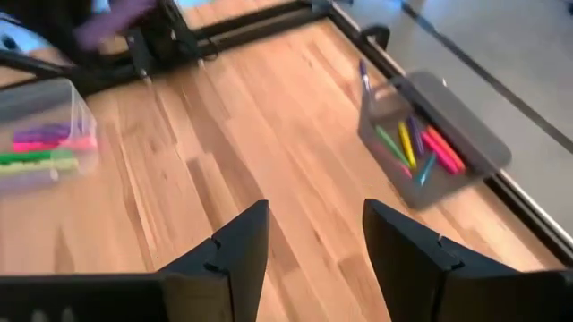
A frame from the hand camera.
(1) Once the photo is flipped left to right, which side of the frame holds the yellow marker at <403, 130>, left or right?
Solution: Left
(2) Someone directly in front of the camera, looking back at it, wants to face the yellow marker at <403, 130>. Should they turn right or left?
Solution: Left
